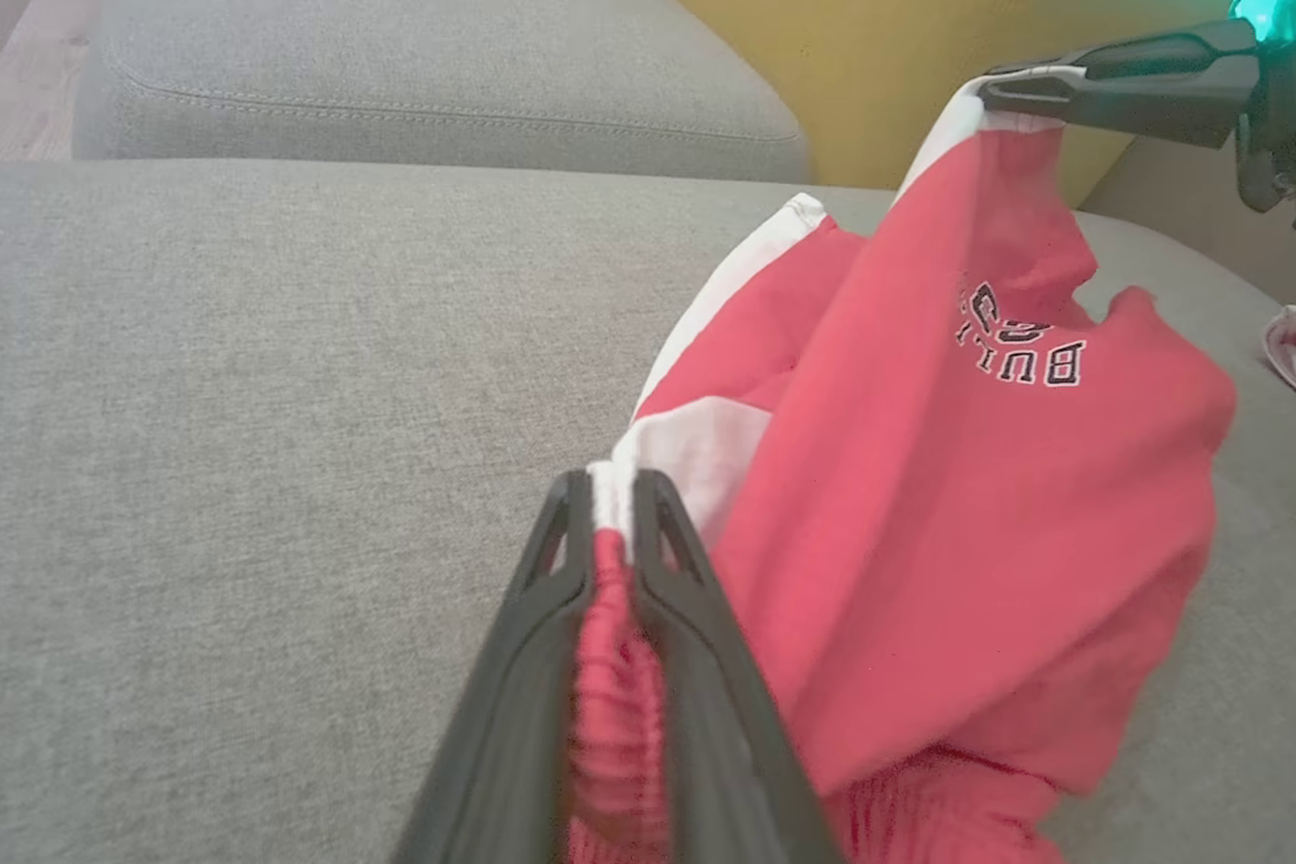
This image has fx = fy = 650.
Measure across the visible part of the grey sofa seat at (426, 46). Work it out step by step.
Real span ≈ 50.7 cm
Edge pixels: (96, 36), (739, 57)
Apparent span = sqrt((739 - 96)^2 + (57 - 36)^2) = 643 px
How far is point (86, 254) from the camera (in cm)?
19.8
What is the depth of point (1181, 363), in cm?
20.6
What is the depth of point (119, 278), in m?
0.192
